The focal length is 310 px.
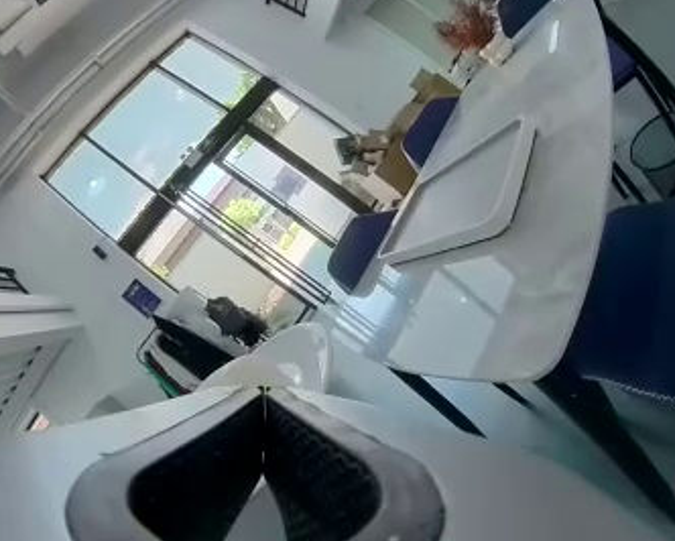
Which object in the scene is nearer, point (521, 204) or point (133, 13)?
point (521, 204)

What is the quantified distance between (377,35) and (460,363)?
585.8 cm

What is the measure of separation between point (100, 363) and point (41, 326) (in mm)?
977

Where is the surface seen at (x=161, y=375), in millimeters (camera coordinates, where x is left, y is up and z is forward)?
(1753, -1131, 2778)

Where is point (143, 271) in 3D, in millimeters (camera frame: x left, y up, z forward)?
(2313, -51, 3232)

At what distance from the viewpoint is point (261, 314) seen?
3840 millimetres

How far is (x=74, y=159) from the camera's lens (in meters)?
3.078

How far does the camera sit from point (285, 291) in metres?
3.966

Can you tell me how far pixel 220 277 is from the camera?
146.06 inches

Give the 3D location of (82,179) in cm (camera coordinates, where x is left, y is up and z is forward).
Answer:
(338.3, 118.7, 311.6)

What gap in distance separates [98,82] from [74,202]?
1.825 m

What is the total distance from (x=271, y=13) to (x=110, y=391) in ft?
20.096

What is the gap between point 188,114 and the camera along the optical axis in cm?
367.3

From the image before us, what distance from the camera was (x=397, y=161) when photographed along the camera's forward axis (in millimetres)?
3806

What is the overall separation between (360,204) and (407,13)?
12.572 ft

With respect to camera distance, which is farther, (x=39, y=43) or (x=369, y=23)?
(x=369, y=23)

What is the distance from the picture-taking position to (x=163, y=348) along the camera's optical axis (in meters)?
2.787

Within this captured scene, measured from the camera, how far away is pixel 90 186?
10.345ft

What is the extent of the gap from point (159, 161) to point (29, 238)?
2.084m

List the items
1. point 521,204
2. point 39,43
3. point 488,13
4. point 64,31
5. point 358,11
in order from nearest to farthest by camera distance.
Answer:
point 521,204 → point 488,13 → point 39,43 → point 64,31 → point 358,11

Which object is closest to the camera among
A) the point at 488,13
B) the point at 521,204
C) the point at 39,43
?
the point at 521,204

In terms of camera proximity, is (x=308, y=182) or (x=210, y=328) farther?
(x=308, y=182)

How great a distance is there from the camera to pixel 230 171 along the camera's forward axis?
12.577 ft
